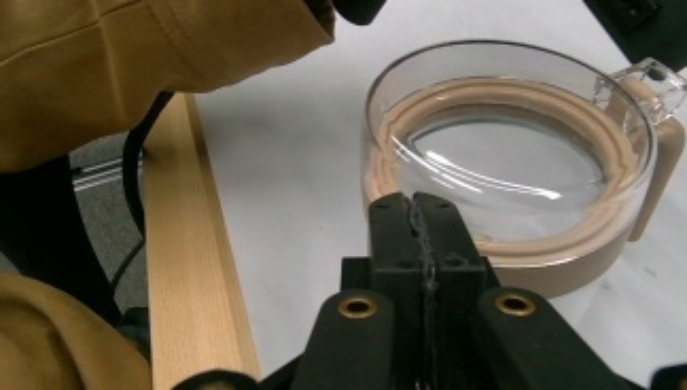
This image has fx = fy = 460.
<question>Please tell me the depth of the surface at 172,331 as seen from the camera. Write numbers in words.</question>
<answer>Nine inches.</answer>
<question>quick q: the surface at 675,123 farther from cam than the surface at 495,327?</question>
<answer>Yes.</answer>
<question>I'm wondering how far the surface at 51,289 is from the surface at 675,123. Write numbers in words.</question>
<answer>Twelve inches.</answer>
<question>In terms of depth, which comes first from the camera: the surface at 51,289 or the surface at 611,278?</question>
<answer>The surface at 611,278.</answer>
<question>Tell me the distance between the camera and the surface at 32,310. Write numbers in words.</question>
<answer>Ten inches.</answer>
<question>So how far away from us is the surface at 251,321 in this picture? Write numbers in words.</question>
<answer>Eight inches.</answer>
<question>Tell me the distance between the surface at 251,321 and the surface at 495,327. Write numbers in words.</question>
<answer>Six inches.</answer>
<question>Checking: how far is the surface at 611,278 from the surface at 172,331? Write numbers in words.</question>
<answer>Eight inches.</answer>
